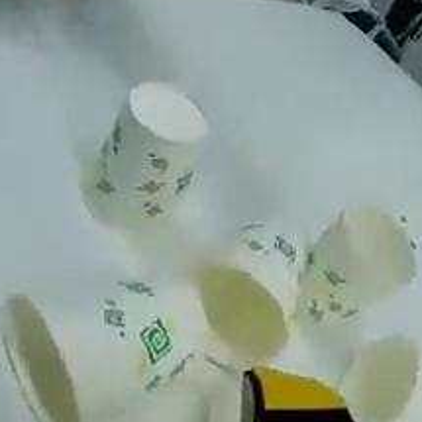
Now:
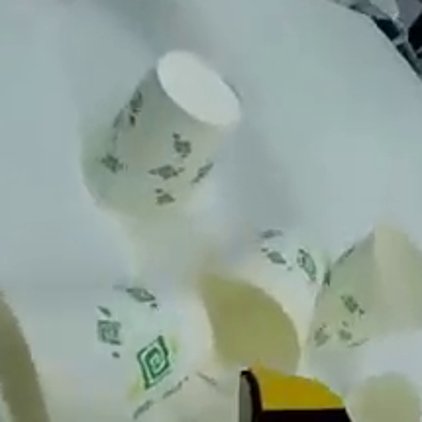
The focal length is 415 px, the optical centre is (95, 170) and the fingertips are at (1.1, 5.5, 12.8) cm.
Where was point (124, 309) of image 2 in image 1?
[125, 299]
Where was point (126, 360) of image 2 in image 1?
[131, 339]
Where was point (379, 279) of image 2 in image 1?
[353, 249]
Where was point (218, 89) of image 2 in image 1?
[186, 109]
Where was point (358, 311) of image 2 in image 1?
[339, 281]
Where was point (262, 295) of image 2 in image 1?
[249, 279]
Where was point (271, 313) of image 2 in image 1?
[258, 293]
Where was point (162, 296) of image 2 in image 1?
[158, 287]
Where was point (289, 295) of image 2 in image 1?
[272, 276]
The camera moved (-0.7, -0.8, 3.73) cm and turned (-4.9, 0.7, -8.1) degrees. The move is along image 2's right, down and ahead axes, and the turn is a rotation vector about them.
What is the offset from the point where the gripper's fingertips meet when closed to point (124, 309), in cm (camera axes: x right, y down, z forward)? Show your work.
Match in image 1: (125, 299)
Lens distortion: small
Corrected for the turn = (125, 299) rotated by (4.9, -0.7, 8.1) degrees = (104, 264)
Disparity in y = 264 - 309 = -45 px
Pixels from centre = 264 - 170 = 94 px
Depth = (focal length · move down - pixels from centre · move ahead) / disparity = (415 · (-0.8) - 94 · 3.73) / (-45) = (-332 - 350.62) / (-45) = -682.62 / (-45) = 15.2 cm
Right of the camera ≈ 1.1 cm
Down from the camera ≈ 5.3 cm
Offset = (right, down, depth) - fingertips = (1.1, 5.3, 15.2) - (1.1, 5.5, 12.8) = (0.0, -0.2, 2.4) cm
Between the fingers? no
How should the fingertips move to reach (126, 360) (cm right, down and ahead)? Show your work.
Match in image 1: (131, 339)
Lens distortion: large, but it mostly cancels out here
Corrected for the turn = (131, 339) rotated by (4.9, -0.7, 8.1) degrees = (104, 302)
Disparity in y = 302 - 360 = -58 px
Pixels from centre = 302 - 170 = 132 px
Depth = (focal length · move down - pixels from centre · move ahead) / disparity = (415 · (-0.8) - 132 · 3.73) / (-58) = (-332 - 492.36) / (-58) = -824.36 / (-58) = 14.2 cm
Right of the camera ≈ 1.1 cm
Down from the camera ≈ 7.0 cm
Offset = (right, down, depth) - fingertips = (1.1, 7.0, 14.2) - (1.1, 5.5, 12.8) = (0.0, 1.5, 1.4) cm
Between the fingers? maybe
